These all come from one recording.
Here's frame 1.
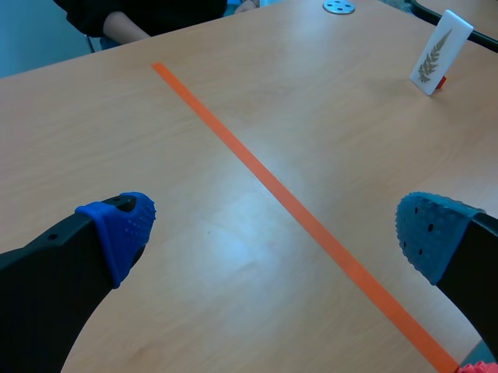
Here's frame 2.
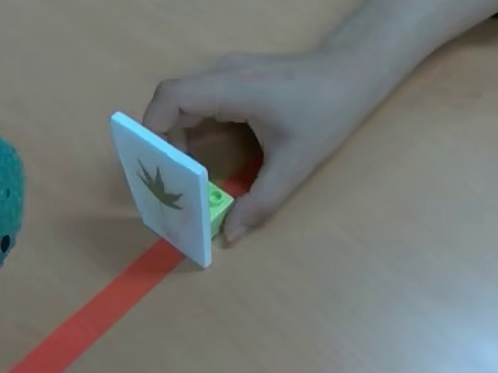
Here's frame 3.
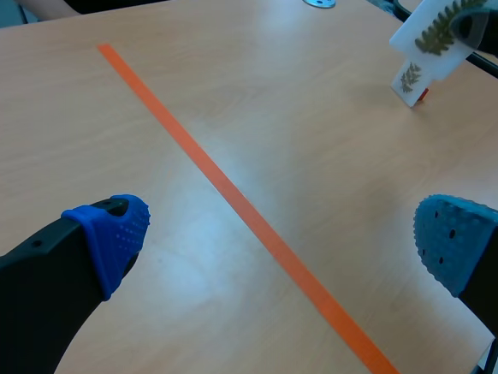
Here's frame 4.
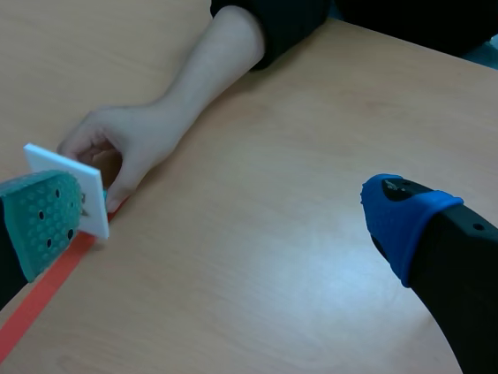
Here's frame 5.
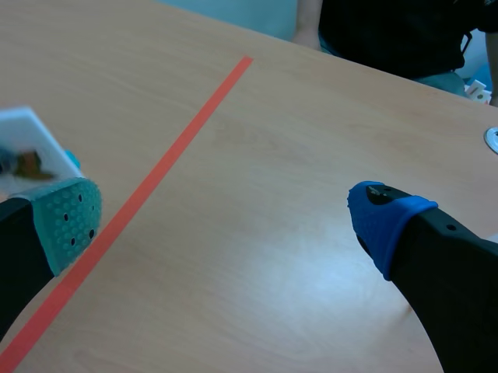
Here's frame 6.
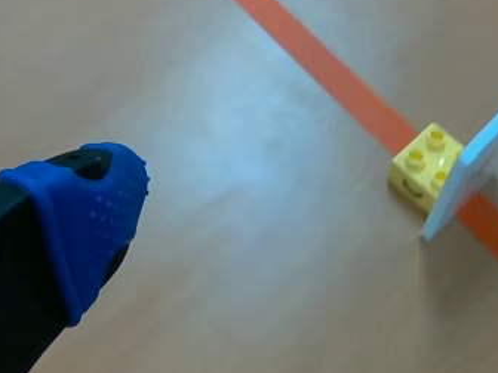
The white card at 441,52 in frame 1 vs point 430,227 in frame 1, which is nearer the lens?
point 430,227 in frame 1
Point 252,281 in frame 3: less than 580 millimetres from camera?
yes
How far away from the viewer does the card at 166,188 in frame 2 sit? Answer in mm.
313
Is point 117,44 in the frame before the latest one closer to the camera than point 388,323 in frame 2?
no
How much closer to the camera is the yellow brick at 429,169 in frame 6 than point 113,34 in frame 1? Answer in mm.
501
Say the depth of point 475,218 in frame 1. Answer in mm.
80
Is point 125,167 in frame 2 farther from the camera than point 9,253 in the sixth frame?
yes
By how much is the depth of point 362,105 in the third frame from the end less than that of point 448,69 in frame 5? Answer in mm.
289
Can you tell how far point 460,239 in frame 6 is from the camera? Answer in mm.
270
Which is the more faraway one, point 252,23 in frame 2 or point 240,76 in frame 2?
point 252,23 in frame 2
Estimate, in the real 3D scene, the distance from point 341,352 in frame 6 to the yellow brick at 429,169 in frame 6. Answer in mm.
91
